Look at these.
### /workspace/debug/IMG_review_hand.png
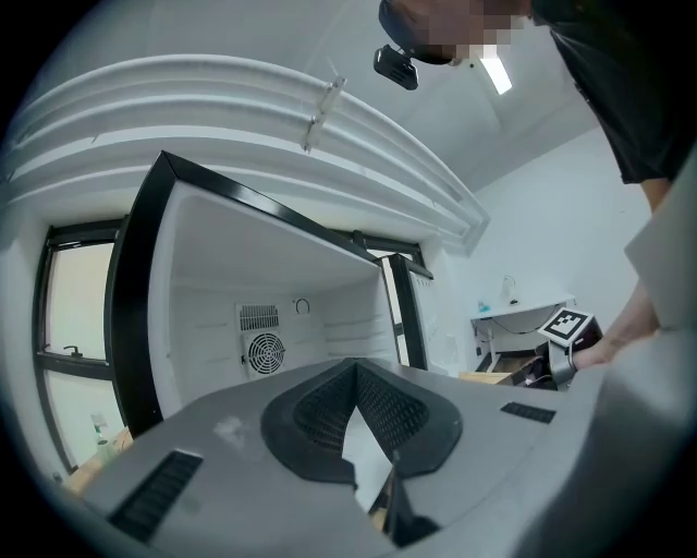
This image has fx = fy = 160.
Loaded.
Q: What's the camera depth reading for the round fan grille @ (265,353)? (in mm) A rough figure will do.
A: 288
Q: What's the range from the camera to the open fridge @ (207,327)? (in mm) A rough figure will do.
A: 217
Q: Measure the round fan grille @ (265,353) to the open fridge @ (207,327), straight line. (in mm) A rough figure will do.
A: 120
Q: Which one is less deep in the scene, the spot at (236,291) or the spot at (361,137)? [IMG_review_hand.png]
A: spot at (236,291)
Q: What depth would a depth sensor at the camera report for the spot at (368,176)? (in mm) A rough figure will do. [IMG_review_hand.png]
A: 1067
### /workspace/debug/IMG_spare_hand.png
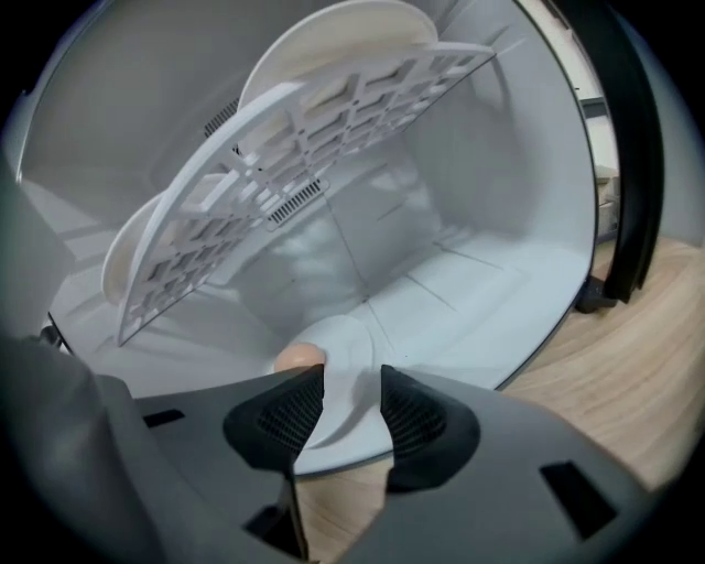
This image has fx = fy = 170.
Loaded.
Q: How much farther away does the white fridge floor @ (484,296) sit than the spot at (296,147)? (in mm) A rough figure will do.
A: 36
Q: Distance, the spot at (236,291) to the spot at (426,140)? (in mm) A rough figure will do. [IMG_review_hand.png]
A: 2426
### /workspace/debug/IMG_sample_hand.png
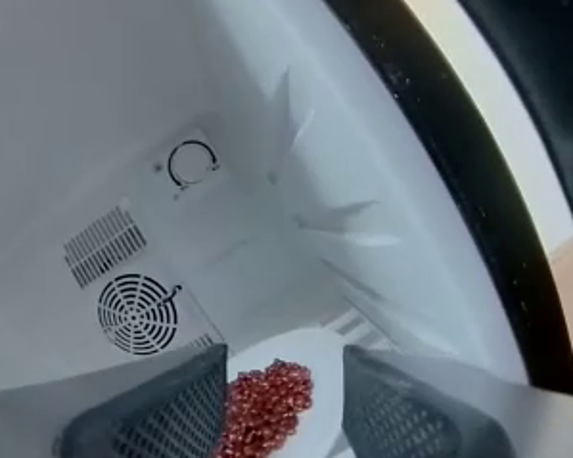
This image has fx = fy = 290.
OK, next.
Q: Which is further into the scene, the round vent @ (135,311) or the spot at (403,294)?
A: round vent @ (135,311)
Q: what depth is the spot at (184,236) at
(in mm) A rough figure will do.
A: 258
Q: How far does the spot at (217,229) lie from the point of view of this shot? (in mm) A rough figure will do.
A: 259
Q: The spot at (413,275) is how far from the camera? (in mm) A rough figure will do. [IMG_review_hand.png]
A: 397
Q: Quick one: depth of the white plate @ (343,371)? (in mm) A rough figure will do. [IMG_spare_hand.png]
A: 158
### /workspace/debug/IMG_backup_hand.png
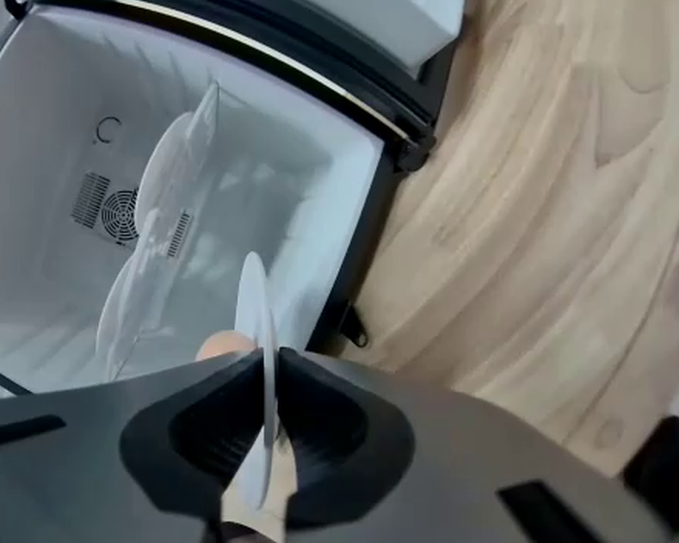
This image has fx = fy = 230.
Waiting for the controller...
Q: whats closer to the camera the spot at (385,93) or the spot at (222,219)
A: spot at (385,93)
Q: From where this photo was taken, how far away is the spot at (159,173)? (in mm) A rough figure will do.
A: 146
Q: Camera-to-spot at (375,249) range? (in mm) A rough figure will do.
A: 267
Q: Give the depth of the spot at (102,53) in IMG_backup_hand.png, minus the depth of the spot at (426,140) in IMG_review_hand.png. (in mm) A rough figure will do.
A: -1463
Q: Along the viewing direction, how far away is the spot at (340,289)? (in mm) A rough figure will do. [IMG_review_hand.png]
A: 426
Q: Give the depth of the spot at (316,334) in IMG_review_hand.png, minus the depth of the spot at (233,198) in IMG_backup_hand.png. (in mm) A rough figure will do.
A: 87
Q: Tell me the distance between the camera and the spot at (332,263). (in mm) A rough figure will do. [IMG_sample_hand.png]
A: 202
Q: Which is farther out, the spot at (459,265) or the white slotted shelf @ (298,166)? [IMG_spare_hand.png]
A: spot at (459,265)
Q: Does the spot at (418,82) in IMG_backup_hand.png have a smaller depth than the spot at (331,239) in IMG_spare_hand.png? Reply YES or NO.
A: YES
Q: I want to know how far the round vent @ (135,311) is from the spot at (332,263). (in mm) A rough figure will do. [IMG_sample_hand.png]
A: 187
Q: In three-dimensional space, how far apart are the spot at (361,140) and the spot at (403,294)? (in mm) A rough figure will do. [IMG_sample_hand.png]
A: 57
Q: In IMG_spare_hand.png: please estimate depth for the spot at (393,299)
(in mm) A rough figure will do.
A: 196
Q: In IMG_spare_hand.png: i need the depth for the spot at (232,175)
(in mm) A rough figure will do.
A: 66
